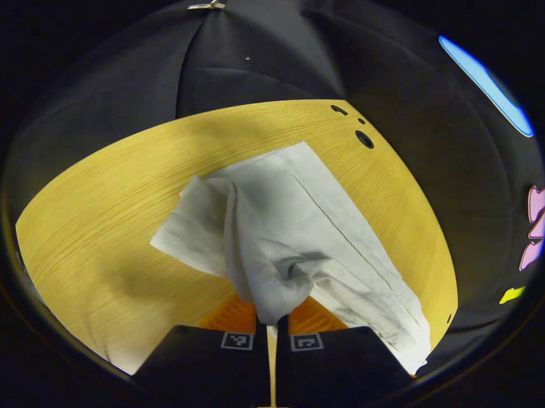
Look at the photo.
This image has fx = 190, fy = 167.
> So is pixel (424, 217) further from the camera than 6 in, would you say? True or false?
True
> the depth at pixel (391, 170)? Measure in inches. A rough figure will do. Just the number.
12
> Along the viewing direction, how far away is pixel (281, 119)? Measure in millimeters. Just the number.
239
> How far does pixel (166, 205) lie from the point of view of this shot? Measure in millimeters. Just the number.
138
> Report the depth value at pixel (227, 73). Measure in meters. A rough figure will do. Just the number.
0.34
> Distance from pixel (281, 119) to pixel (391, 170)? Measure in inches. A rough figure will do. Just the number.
10
